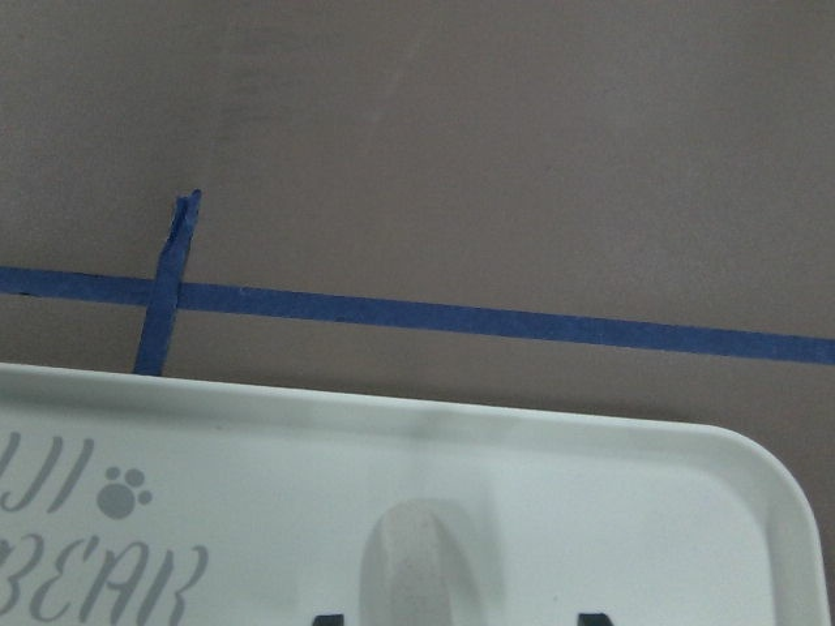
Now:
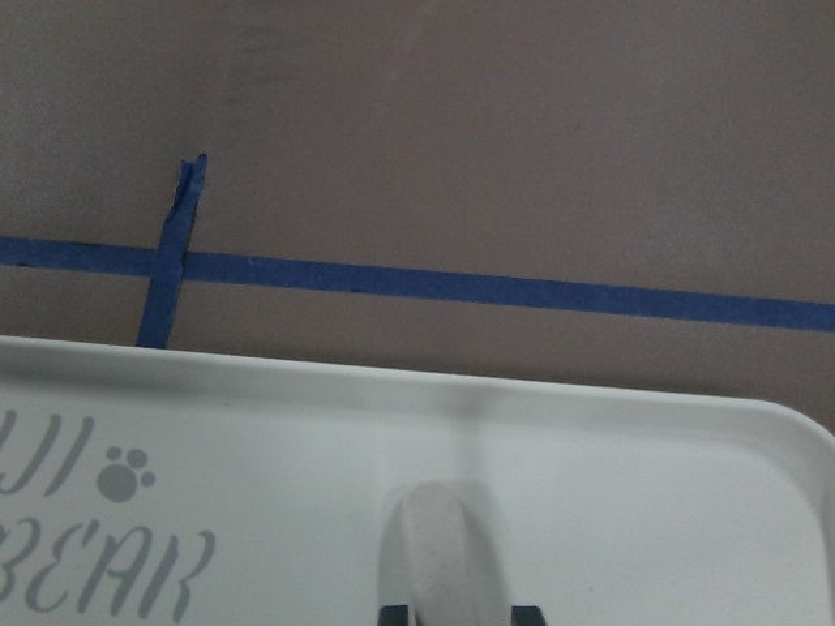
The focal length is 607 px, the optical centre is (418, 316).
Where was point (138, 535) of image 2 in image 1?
[136, 549]
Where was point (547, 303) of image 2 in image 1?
[518, 332]
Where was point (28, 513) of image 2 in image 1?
[31, 529]
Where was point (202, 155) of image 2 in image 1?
[196, 191]
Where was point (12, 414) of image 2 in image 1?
[16, 435]
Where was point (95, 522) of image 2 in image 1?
[96, 537]
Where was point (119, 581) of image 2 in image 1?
[118, 592]
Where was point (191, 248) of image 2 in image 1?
[186, 279]
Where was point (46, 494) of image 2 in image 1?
[48, 512]
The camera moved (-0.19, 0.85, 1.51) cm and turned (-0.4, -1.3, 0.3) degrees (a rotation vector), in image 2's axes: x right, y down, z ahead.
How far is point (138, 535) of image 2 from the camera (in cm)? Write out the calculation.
In image 1: (136, 549)
Lens distortion: small
With the camera's turn undone = (136, 549) rotated by (0.4, 1.3, -0.3) degrees = (154, 543)
Disparity in x = 154 - 138 = 16 px
Pixels from centre = 154 - 418 = -264 px
Depth = (focal length * move right - pixels from centre * move ahead) / disparity = (607 * (-0.19) - (-264) * 1.51) / 16 = (-115.33 - (-398.64)) / 16 = 283.31 / 16 = 17.7 cm
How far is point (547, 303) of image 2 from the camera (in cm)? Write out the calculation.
In image 1: (518, 332)
Lens distortion: small
With the camera's turn undone = (518, 332) rotated by (0.4, 1.3, -0.3) degrees = (532, 327)
Disparity in y = 327 - 303 = 24 px
Pixels from centre = 327 - 316 = 11 px
Depth = (focal length * move down - pixels from centre * move ahead) / disparity = (607 * 0.85 - 11 * 1.51) / 24 = (515.95 - 16.61) / 24 = 499.34 / 24 = 20.8 cm
